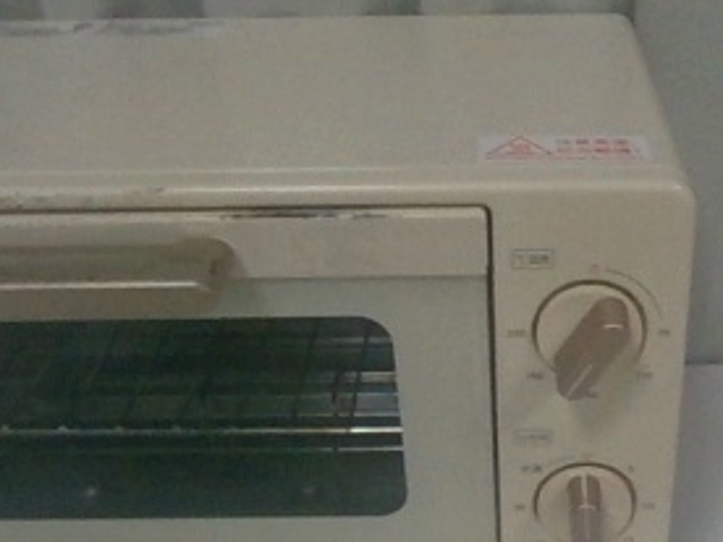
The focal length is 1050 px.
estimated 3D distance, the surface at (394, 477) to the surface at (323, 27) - 216 mm
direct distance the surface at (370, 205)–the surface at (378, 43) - 158 mm
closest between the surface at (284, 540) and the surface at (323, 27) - the surface at (284, 540)
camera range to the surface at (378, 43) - 455 mm
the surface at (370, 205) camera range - 318 mm
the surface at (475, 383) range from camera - 345 mm
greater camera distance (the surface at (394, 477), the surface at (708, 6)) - the surface at (708, 6)
